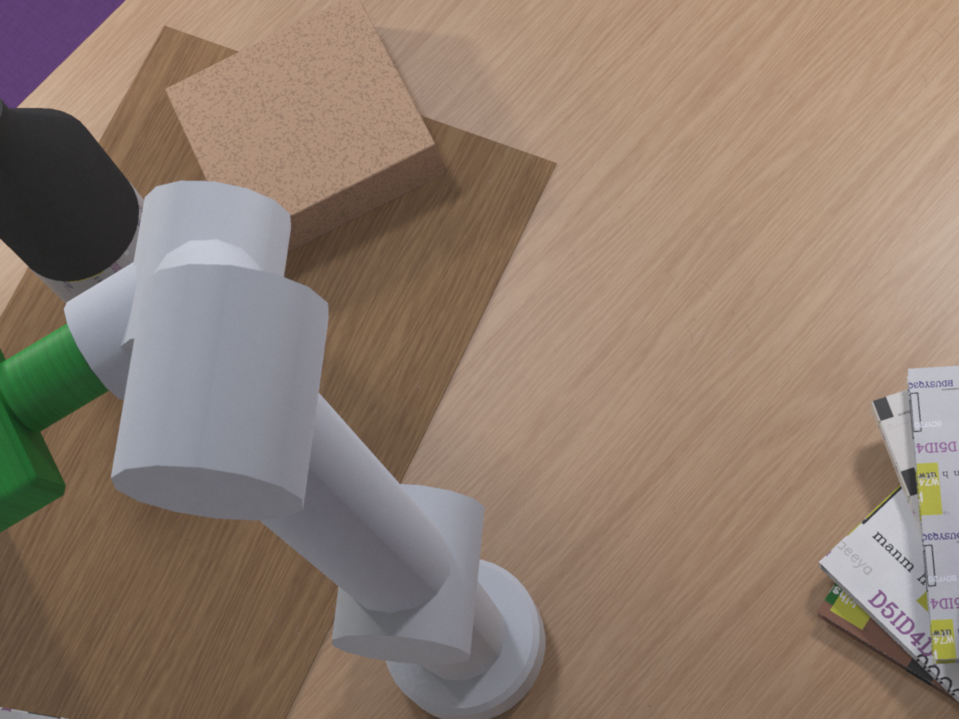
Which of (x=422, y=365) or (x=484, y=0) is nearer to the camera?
(x=422, y=365)

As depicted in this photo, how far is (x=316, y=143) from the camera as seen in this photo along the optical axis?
1.36 meters

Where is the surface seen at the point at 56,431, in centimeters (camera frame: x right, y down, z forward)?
(-31.1, 5.3, 136.9)

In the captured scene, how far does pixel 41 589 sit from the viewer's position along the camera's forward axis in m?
1.33

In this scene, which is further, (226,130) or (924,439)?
(226,130)

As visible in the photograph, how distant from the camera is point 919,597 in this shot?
1.19 metres

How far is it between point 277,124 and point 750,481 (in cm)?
43.3

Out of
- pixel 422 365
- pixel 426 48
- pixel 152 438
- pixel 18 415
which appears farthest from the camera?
pixel 426 48

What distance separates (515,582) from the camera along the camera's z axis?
4.054 feet

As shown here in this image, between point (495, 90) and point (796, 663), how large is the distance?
1.591 ft

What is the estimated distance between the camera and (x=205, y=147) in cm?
137.5

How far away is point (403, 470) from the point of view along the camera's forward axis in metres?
1.31

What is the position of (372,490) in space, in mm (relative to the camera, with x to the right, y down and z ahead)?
(-52, 64, 900)

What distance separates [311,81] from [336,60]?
0.081 ft

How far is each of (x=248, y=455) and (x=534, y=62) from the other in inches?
28.61

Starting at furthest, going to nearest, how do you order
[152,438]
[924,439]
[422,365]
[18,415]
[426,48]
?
1. [426,48]
2. [422,365]
3. [924,439]
4. [18,415]
5. [152,438]

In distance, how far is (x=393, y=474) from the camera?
4.303ft

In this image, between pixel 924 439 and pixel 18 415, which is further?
pixel 924 439

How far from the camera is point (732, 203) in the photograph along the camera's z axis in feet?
4.40

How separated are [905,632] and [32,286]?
27.23 inches

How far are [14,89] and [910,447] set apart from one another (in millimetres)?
1351

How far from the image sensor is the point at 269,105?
4.522ft

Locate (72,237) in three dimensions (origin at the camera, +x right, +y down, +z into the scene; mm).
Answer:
(-258, -77, 1181)
